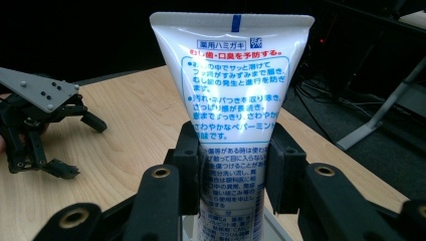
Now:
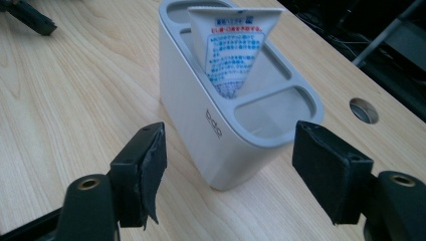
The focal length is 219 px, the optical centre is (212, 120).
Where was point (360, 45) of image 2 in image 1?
[372, 105]
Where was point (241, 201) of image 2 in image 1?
out of view
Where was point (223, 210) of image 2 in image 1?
out of view
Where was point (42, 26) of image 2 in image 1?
[68, 175]
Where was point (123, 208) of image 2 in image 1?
on the gripper
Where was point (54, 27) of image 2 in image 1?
[77, 173]
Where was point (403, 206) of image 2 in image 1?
on the gripper
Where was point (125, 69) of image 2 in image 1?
hidden
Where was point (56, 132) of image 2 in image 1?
out of view
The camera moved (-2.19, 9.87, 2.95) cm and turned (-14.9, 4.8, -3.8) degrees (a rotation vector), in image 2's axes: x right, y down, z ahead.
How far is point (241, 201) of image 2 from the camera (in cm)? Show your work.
In image 1: out of view, so can't triangulate
Depth by eye ≈ 22.1 cm
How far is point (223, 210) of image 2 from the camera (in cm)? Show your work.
In image 1: out of view, so can't triangulate
Depth by eye ≈ 21.2 cm
